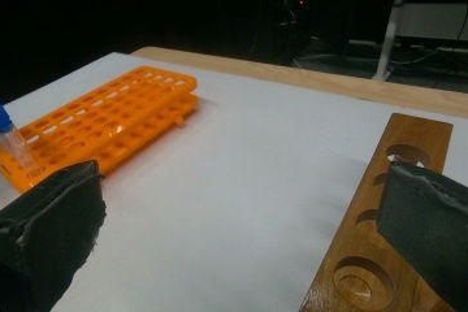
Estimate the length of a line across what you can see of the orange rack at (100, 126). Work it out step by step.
True span: about 23.6 cm
Opposite edges: (9, 180), (195, 81)
Span in pixels = sqrt((195 - 9)^2 + (180 - 81)^2) = 211 px
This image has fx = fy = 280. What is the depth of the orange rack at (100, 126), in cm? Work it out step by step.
Distance = focal length * true span / span in pixels = 280 * 23.6 / 211 = 31.3 cm
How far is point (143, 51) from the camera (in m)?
0.700
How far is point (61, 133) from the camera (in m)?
0.327
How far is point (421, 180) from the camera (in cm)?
6.9
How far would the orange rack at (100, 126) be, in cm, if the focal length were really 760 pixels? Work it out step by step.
Distance = focal length * true span / span in pixels = 760 * 23.6 / 211 = 85.0 cm
